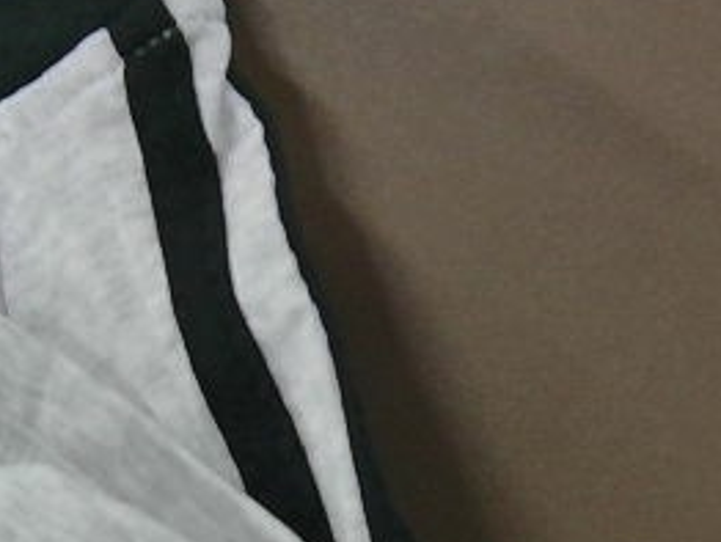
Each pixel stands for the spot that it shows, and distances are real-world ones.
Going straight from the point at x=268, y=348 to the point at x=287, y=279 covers 1.1 centimetres.
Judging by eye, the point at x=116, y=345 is 20.4 centimetres from the camera.
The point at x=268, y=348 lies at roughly 19.5 centimetres from the camera.
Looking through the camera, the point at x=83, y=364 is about 20.5 centimetres away.
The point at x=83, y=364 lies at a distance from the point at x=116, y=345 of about 0.7 centimetres.
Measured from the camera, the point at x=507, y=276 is 20.2 centimetres away.
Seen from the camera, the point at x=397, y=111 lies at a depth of 20.7 centimetres.
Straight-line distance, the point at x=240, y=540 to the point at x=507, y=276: 5.9 centimetres.
